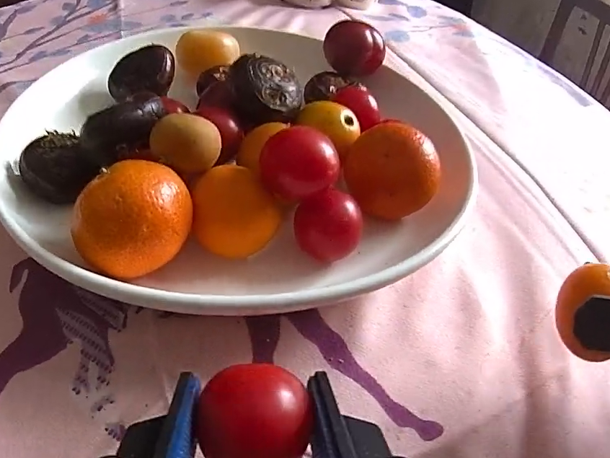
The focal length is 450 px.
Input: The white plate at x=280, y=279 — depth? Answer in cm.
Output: 17.7
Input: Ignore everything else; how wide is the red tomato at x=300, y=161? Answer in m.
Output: 0.030
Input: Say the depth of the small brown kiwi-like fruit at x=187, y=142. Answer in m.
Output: 0.169
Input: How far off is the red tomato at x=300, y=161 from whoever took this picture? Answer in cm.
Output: 15.8
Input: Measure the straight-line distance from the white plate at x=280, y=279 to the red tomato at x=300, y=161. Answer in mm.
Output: 47
